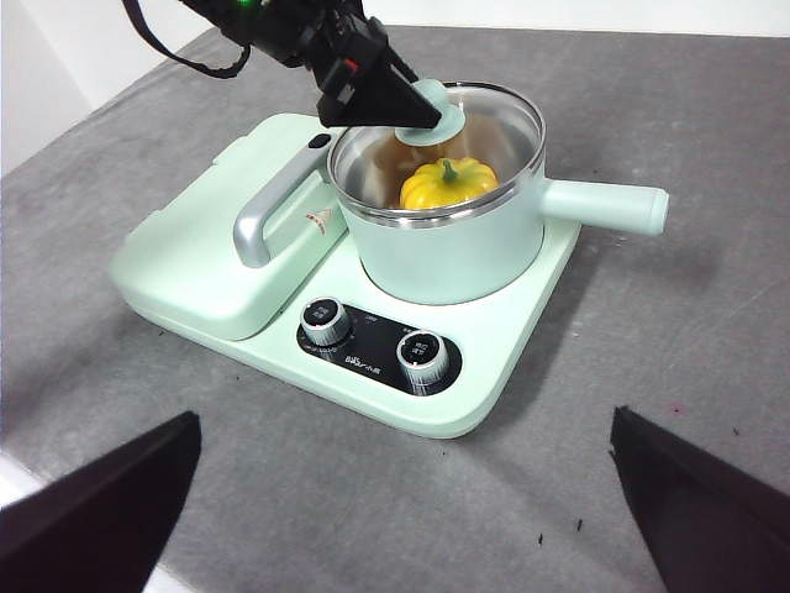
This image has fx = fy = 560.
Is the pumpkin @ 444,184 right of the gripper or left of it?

Right.

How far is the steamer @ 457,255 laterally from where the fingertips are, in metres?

Right 0.036 m.

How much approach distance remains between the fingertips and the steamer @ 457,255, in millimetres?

About 261 mm.

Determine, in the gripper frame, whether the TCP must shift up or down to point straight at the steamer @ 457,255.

Down.

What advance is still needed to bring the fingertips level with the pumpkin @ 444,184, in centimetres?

About 33.1 cm.

